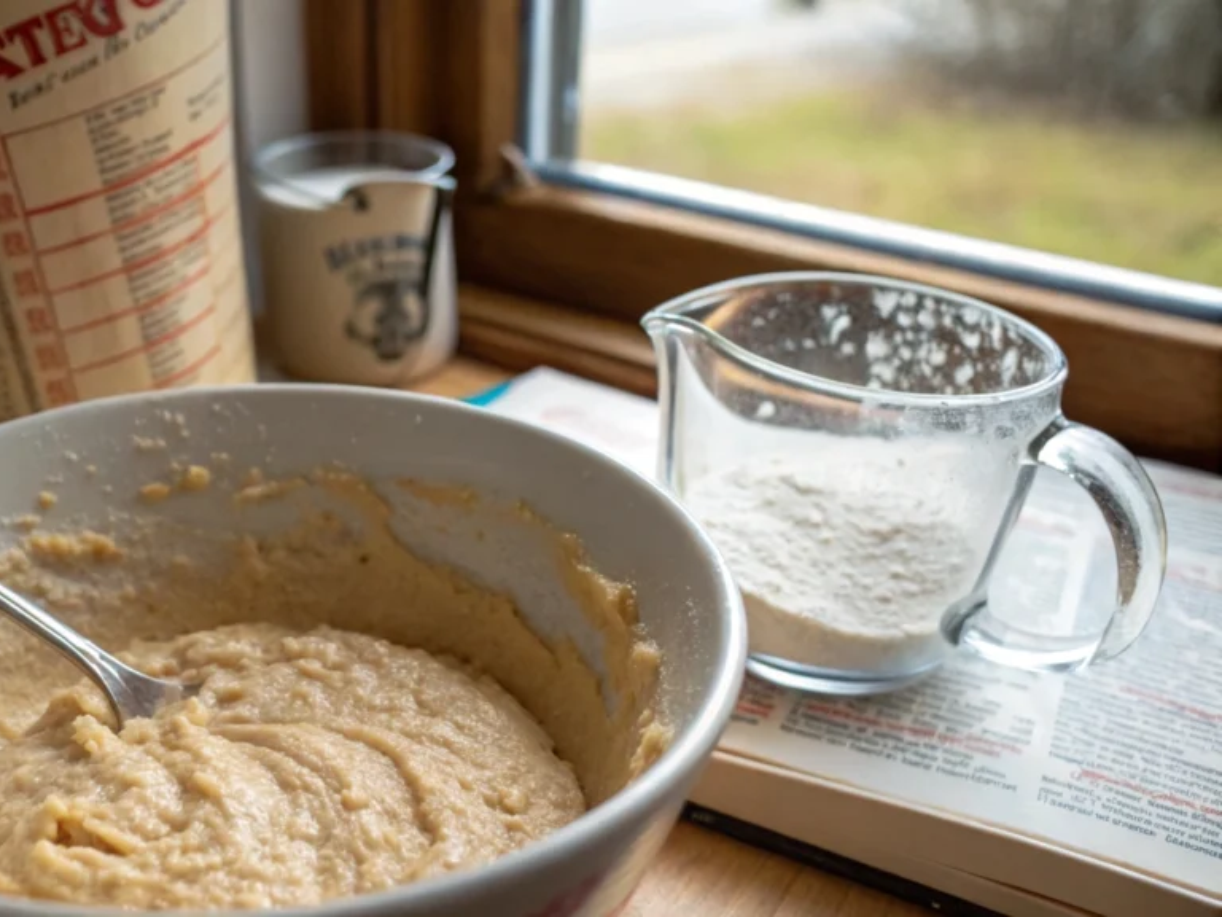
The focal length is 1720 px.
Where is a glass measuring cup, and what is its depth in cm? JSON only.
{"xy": [882, 473], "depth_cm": 46.4}
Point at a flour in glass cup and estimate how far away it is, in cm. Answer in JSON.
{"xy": [844, 551], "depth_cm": 44.7}
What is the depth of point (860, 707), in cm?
42.5
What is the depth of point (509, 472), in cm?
42.2
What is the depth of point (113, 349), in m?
0.47
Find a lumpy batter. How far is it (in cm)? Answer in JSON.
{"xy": [258, 717], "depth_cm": 41.1}
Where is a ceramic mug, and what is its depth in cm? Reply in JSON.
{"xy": [358, 257], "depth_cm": 56.5}
